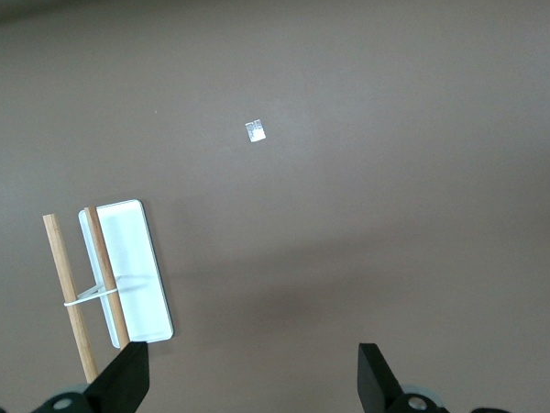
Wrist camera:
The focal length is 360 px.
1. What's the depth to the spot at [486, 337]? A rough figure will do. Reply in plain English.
Looks like 58 cm.
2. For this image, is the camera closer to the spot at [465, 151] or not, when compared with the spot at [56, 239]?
No
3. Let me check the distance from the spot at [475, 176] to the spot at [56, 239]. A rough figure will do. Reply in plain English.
I'd say 61 cm.
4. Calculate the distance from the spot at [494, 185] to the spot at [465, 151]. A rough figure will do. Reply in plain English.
I get 7 cm.
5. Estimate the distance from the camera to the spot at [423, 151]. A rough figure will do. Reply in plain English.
It's roughly 56 cm from the lens.
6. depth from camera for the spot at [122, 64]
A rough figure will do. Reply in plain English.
56 cm or so.
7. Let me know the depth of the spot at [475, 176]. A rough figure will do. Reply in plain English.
It's roughly 56 cm from the lens.
